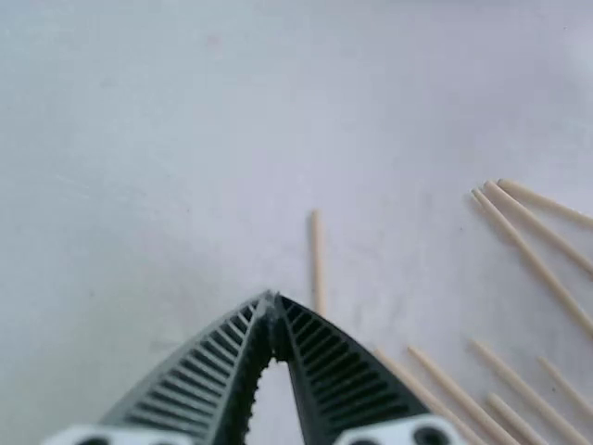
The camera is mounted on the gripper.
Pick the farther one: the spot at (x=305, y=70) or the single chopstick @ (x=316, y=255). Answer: The spot at (x=305, y=70).
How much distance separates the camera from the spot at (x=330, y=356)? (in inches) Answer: Roughly 3.8 in.
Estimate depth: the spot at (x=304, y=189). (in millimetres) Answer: Roughly 216 mm.
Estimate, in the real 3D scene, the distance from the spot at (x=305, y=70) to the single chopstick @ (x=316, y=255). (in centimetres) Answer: Roughly 11.5 cm.
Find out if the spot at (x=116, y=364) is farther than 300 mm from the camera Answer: Nope.
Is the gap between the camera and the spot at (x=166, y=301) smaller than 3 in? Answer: Nope.
